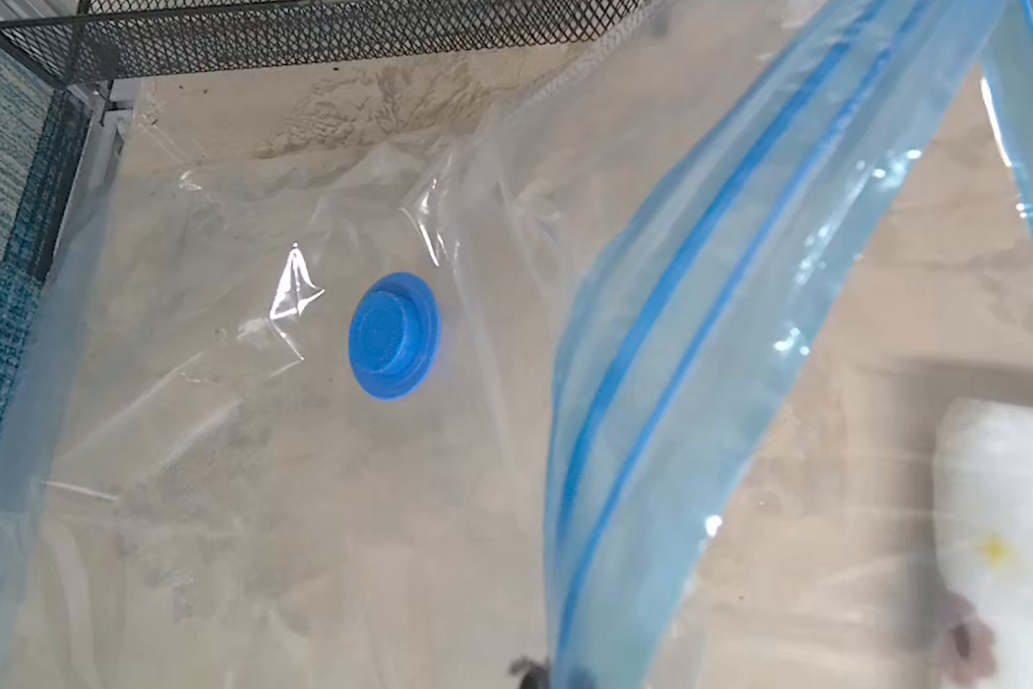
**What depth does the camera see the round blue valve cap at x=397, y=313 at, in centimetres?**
Depth: 35.0 centimetres.

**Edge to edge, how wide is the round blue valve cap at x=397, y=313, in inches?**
Maybe 1.9 inches.

